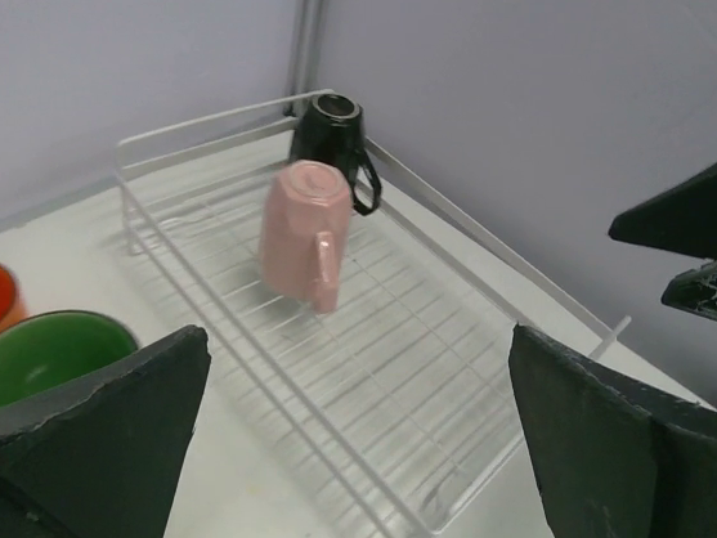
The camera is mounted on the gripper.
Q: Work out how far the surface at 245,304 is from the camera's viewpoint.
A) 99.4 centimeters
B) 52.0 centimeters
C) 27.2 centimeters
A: B
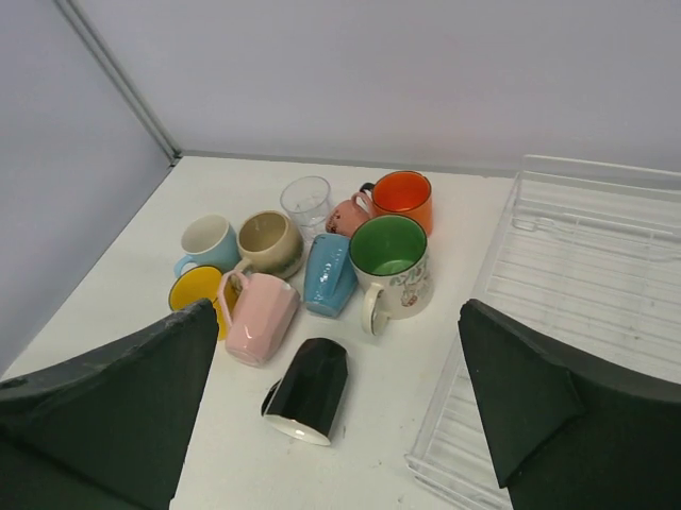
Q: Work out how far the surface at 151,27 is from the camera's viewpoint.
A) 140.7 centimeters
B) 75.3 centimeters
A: B
